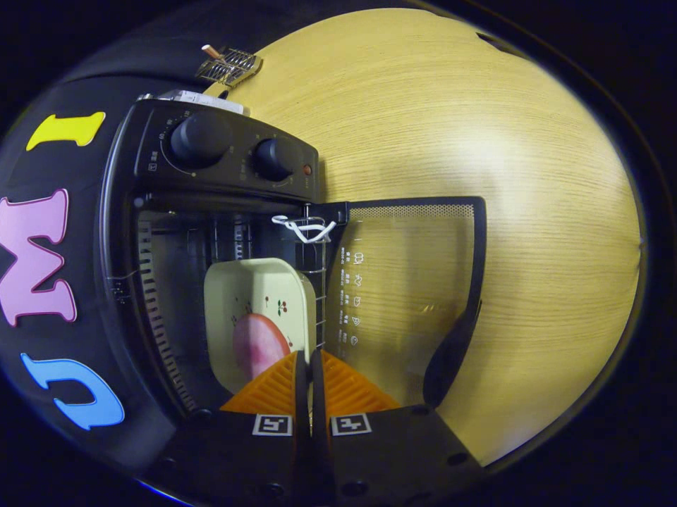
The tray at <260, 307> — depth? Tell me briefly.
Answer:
The depth is 18.2 centimeters.
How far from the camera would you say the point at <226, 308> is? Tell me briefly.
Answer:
Roughly 20.2 centimeters.
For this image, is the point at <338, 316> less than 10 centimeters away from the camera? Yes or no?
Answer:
No
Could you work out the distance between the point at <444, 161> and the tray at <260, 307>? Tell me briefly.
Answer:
~22.0 centimeters
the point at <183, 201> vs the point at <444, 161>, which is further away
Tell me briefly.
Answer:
That's the point at <444, 161>.
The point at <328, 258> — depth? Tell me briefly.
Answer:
It's 21.1 centimeters away.
